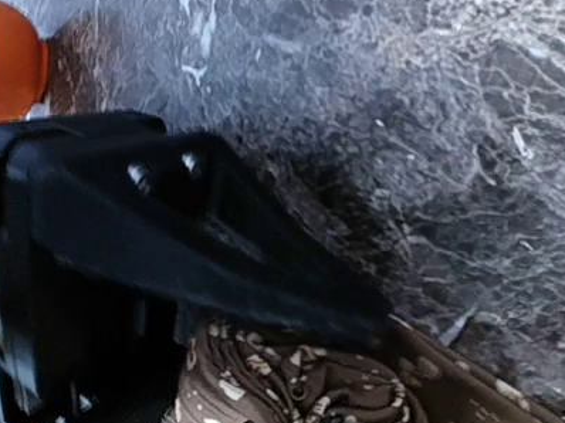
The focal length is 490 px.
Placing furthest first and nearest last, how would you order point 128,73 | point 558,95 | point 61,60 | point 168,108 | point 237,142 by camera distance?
1. point 61,60
2. point 128,73
3. point 168,108
4. point 237,142
5. point 558,95

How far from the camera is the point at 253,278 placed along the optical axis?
9.6 cm

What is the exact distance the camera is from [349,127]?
11.6cm

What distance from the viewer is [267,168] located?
14.1 cm

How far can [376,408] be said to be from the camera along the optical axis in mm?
91

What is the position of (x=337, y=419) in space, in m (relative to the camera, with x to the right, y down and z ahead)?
(0.010, 0.040, 0.087)

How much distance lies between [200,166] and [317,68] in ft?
0.132

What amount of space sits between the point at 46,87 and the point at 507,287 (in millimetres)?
357

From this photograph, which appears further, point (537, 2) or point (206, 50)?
point (206, 50)

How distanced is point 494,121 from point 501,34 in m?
0.017

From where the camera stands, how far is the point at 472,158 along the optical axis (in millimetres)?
92

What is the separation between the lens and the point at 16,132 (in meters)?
0.101

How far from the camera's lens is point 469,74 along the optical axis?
9.1 centimetres

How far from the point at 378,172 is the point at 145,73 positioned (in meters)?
0.131

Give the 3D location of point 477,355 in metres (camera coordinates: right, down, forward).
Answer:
(0.041, 0.030, 0.093)

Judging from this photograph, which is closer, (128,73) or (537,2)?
(537,2)

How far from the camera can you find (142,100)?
20.3 centimetres
